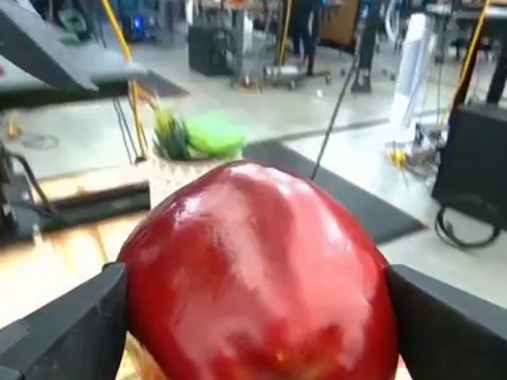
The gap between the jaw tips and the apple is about 20 millimetres.
